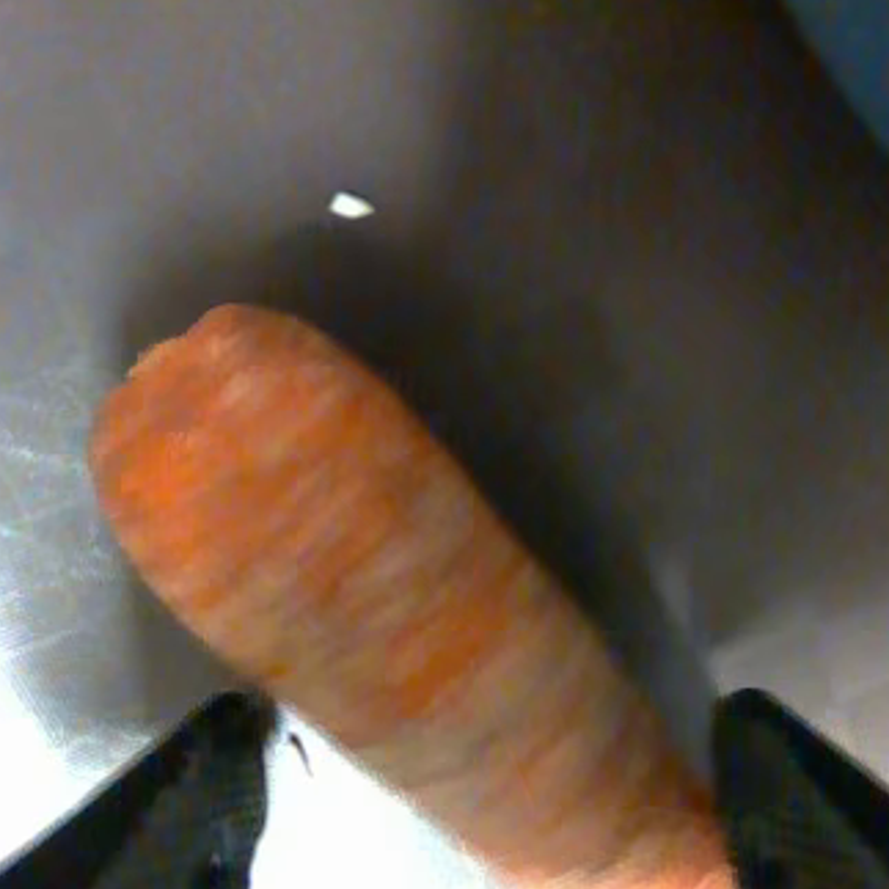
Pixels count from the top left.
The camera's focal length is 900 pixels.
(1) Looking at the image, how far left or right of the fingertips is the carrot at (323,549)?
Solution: 12 mm to the left
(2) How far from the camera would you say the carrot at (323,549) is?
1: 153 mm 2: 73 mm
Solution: 2
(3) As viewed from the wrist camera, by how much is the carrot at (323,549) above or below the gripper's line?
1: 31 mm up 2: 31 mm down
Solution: 1
